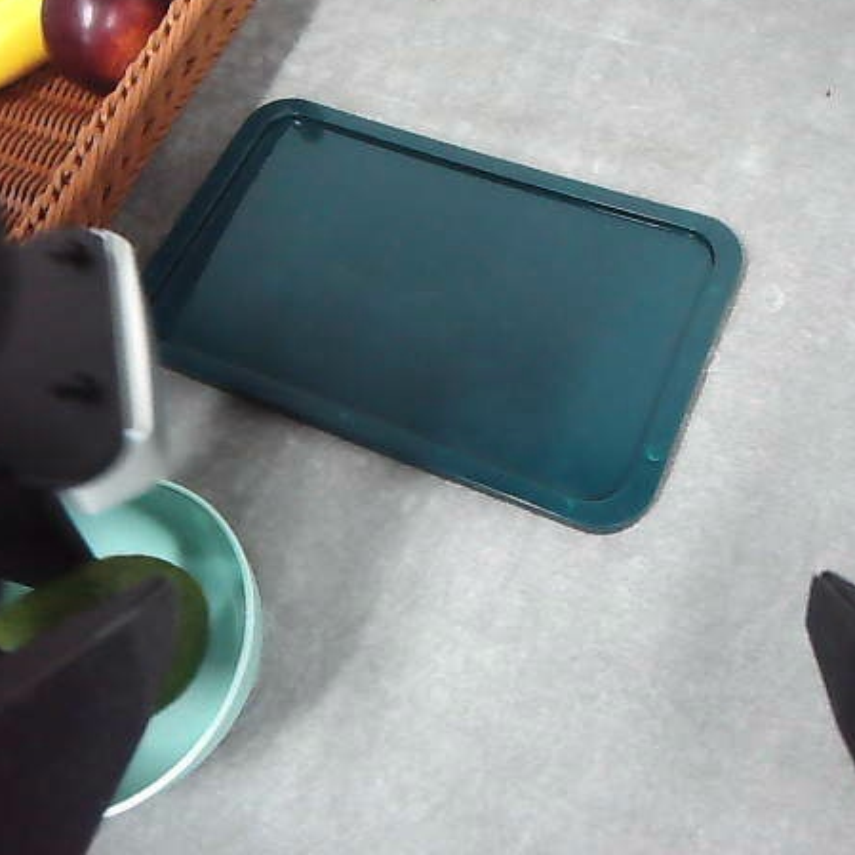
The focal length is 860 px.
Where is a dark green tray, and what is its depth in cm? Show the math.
Location: (437, 301)
Opposite edges: (190, 201), (696, 393)
Size in pixels = sqrt((696 - 190)^2 + (393 - 201)^2) = 541 px
True size ≈ 27.5 cm
Depth = focal length * true size / size in pixels = 860 * 27.5 / 541 = 43.7 cm
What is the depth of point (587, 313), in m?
0.400
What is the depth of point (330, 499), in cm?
37.7
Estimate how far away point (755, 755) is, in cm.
31.8
